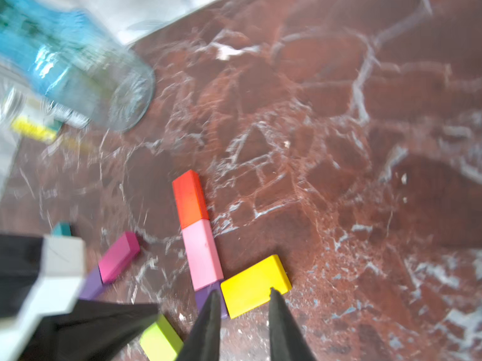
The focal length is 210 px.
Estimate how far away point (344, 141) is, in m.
0.195
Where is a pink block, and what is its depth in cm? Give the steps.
Position in the image: (200, 248)
Endpoints: (187, 257), (216, 250)
Apparent span = sqrt((216 - 187)^2 + (257 - 250)^2) = 30 px
Actual span: about 3.2 cm
Depth = focal length * actual span / apparent span = 210 * 3.2 / 30 = 22.4 cm
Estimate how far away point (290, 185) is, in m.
0.209
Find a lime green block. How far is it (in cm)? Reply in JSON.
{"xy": [161, 342], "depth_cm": 21.5}
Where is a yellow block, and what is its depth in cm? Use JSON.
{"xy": [247, 289], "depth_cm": 19.0}
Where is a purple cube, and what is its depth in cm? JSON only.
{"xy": [94, 288], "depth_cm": 28.2}
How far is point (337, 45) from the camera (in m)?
0.221
